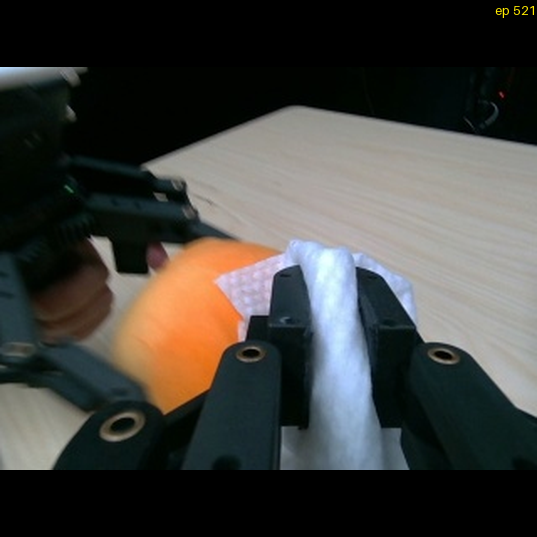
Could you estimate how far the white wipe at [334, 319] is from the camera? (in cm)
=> 8.6
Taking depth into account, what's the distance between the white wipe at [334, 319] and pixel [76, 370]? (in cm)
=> 9.1
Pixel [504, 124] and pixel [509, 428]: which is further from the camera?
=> pixel [504, 124]
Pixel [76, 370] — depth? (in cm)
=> 12.5
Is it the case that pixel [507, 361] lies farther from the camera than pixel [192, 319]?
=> Yes.
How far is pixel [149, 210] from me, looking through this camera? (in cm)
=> 17.6
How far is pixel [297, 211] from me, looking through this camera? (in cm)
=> 39.6
